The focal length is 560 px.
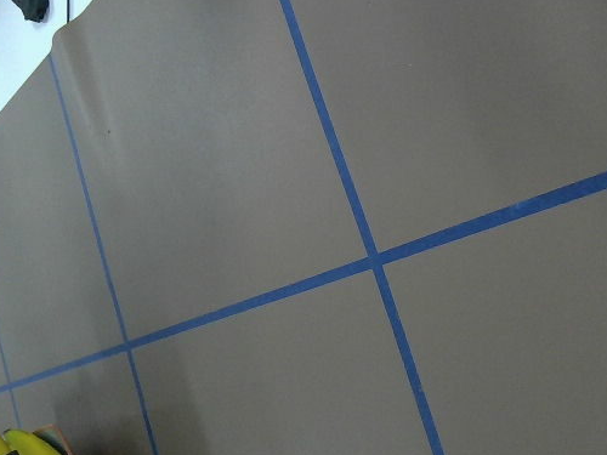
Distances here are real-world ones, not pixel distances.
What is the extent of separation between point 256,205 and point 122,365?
1.095ft

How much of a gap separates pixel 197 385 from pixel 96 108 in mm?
351

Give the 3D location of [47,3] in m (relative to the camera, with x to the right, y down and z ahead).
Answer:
(-0.432, -0.380, 0.956)

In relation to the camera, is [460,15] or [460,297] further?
[460,297]

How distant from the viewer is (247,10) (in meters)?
0.503

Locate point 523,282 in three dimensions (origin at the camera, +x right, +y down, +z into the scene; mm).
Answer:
(146, 36, 366)

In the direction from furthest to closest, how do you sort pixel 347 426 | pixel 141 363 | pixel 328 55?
pixel 141 363
pixel 347 426
pixel 328 55

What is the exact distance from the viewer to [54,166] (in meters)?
0.782

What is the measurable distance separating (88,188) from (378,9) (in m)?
0.470

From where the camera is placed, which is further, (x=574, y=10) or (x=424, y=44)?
(x=424, y=44)

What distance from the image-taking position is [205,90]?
0.554m

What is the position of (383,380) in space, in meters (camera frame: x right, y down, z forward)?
(0.064, 0.123, 0.454)

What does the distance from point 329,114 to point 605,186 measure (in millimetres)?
217

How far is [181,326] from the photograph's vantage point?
0.631 meters

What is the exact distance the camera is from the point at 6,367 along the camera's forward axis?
3.220ft

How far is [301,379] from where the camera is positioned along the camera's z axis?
517 mm

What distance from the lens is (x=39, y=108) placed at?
79.1 centimetres

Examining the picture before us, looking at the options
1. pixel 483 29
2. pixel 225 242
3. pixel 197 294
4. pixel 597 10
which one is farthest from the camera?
pixel 197 294

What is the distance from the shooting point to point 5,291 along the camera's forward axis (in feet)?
3.097

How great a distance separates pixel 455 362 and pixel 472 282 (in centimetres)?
6.3

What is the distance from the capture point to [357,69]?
1.419ft

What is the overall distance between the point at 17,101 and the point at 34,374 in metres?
0.419
